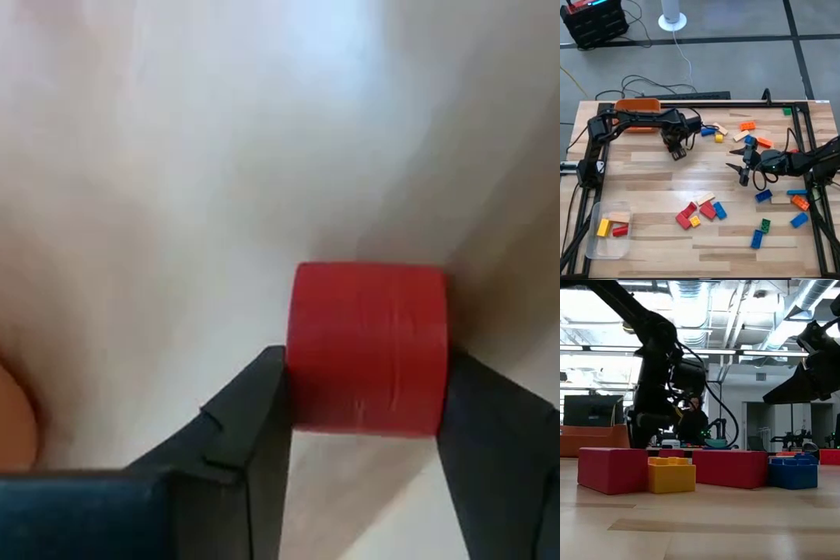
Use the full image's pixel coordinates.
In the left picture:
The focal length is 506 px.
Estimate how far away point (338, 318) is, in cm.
8.7
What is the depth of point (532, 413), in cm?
7.4
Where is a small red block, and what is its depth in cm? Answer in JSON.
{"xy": [370, 346], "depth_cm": 8.6}
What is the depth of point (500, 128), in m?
0.08
